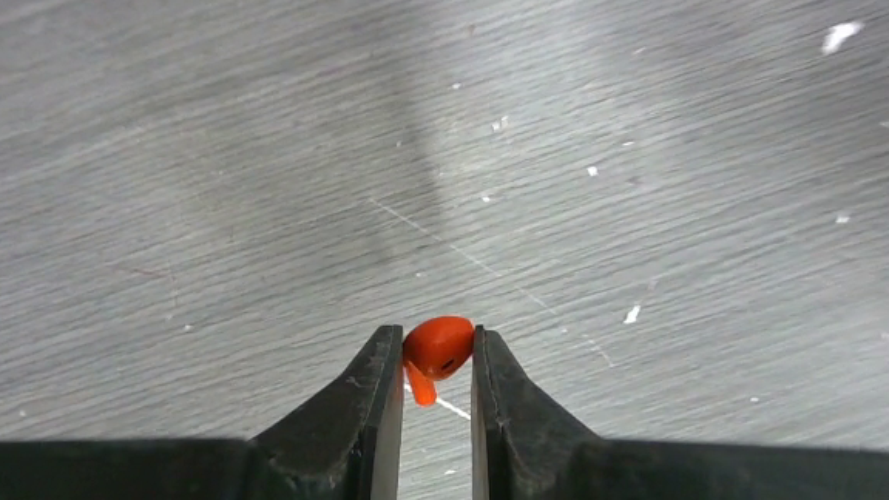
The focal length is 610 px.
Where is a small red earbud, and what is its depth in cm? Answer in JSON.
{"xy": [442, 347], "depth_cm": 13.6}
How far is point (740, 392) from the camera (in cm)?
23.7
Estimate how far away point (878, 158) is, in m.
0.20
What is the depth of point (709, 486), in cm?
3.3
